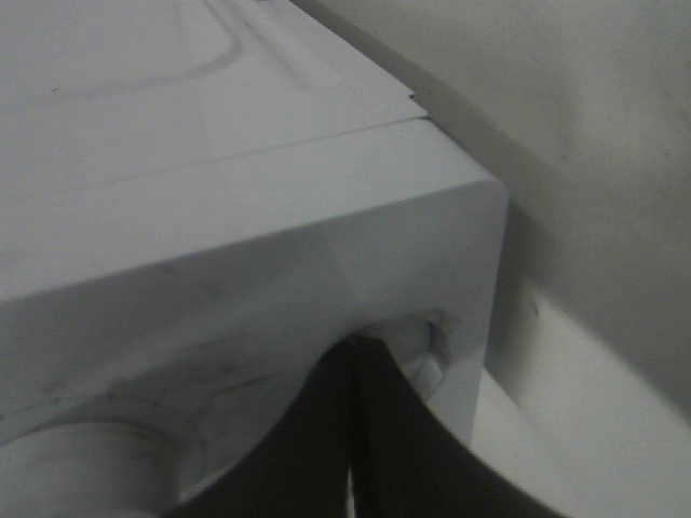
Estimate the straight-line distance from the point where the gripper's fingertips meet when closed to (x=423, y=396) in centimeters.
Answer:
2.2

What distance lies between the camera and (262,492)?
0.06 meters

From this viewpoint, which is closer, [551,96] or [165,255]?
[165,255]

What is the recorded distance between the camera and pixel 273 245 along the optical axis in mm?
96

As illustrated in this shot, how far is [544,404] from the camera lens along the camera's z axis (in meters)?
0.15

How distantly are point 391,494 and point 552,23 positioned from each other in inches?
3.95

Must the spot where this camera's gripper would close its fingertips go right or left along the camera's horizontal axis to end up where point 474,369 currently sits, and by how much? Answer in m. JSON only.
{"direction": "right", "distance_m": 0.033}

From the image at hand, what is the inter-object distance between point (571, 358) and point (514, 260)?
0.096ft

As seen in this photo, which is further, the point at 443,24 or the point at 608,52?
the point at 443,24

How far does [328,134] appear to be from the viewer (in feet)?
0.41

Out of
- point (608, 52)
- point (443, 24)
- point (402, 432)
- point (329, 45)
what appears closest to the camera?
point (402, 432)

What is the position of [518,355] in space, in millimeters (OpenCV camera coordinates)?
(50, 34, 158)

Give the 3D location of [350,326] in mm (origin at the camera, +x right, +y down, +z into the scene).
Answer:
(1, 18, 113)

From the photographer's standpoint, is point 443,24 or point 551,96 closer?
point 551,96

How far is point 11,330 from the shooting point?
0.09 m

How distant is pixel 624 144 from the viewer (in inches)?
4.12

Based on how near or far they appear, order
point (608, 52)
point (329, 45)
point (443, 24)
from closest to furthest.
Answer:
1. point (608, 52)
2. point (443, 24)
3. point (329, 45)

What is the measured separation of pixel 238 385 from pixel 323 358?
0.059 ft

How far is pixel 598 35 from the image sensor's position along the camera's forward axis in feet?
0.34

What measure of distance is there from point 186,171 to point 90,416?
0.05 meters

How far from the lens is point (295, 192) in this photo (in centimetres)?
10.6

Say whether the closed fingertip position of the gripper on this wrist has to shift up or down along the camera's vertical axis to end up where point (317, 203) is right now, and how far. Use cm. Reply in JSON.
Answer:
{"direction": "up", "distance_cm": 3.8}

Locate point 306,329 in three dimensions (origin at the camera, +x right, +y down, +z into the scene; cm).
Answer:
(-0.8, 1.8, 10.8)

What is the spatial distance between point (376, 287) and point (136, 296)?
0.04 m

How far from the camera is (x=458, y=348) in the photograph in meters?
0.13

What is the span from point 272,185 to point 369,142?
2.7cm

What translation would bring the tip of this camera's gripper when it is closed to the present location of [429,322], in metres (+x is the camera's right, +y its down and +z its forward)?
(0.019, -0.012, 0.002)
